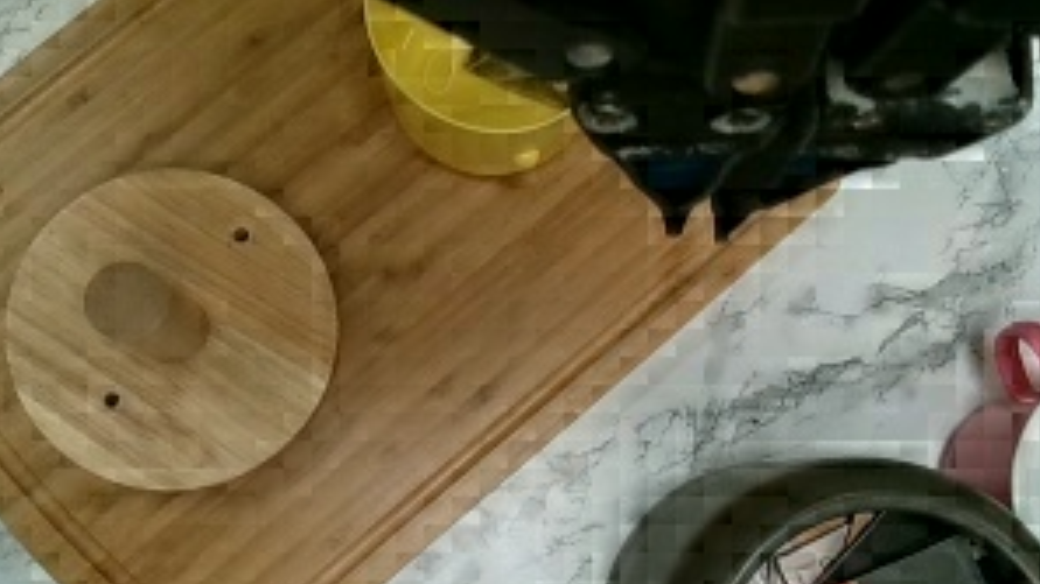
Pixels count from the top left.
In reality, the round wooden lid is 0.140m wide.
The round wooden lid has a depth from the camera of 0.425m.
